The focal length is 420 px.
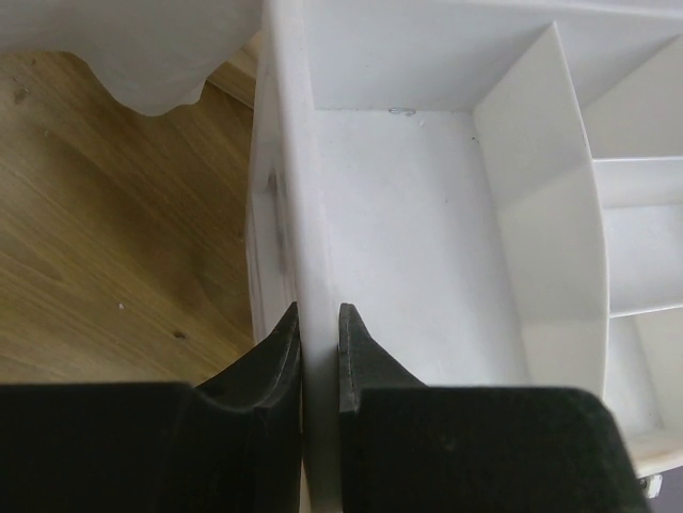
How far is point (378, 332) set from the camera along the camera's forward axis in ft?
0.720

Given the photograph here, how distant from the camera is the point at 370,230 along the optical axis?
23.0cm

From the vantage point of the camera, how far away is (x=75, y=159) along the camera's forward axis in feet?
1.010

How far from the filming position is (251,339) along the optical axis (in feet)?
1.398

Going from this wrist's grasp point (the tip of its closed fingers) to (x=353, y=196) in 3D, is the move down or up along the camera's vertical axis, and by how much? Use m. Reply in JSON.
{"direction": "up", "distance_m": 0.055}

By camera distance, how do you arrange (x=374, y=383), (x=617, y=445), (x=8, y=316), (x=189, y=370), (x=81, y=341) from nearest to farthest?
1. (x=617, y=445)
2. (x=374, y=383)
3. (x=8, y=316)
4. (x=81, y=341)
5. (x=189, y=370)

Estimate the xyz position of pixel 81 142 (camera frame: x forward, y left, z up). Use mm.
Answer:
(309, 196, 89)

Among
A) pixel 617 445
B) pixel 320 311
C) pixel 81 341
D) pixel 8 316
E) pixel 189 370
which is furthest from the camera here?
pixel 189 370

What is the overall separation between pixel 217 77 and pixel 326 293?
306 mm

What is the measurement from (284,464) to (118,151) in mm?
322

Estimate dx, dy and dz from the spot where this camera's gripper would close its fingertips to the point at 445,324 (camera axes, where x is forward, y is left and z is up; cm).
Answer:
(7.7, -6.1, -1.5)

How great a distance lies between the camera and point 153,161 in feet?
1.131

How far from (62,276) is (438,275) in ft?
0.899

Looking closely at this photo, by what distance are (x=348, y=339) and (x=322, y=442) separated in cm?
2.9

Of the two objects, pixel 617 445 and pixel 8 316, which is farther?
pixel 8 316

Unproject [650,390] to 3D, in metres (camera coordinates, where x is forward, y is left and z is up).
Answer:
(0.245, -0.181, -0.076)

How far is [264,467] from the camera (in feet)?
0.206

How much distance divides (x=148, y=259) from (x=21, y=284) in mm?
88

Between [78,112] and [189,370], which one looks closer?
[78,112]

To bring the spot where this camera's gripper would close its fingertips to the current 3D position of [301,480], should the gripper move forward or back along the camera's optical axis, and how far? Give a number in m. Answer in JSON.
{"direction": "back", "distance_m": 0.039}

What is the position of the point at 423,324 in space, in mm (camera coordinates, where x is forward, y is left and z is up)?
(224, -42, -34)

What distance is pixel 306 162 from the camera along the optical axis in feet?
0.421

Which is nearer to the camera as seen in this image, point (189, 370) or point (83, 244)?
point (83, 244)

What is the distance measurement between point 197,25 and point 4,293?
24.9 centimetres

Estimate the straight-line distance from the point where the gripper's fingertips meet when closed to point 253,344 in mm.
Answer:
299

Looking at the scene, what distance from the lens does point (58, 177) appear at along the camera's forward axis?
30.2cm

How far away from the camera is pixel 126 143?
1.082 feet
